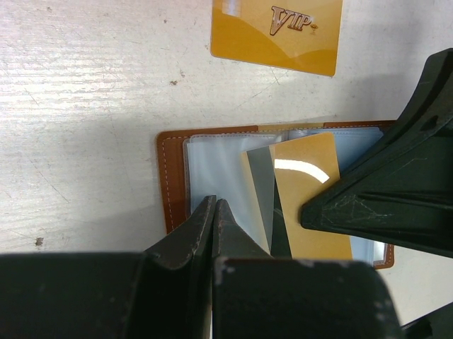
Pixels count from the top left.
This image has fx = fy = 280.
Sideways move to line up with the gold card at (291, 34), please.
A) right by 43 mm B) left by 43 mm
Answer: A)
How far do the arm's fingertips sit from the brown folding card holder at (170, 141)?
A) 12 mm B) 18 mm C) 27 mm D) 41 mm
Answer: D)
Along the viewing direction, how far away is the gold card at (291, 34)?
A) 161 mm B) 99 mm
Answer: A)
